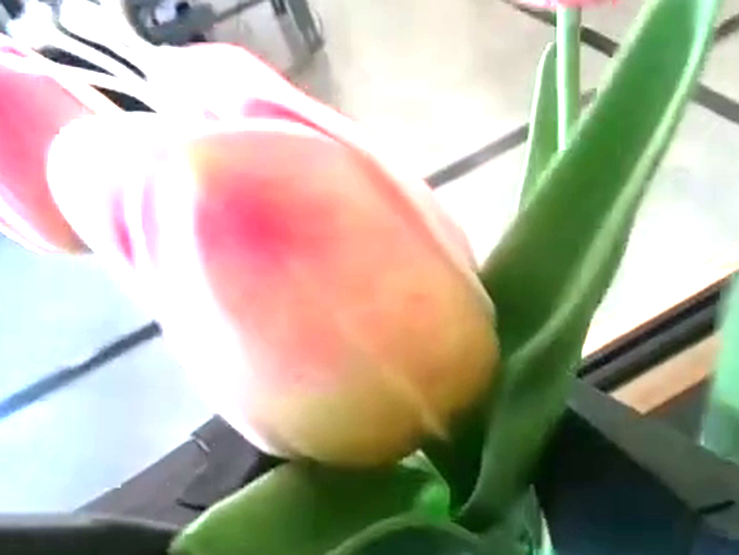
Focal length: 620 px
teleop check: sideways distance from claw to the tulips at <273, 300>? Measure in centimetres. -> 2.0 centimetres to the left
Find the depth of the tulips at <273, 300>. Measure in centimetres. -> 6.7 centimetres
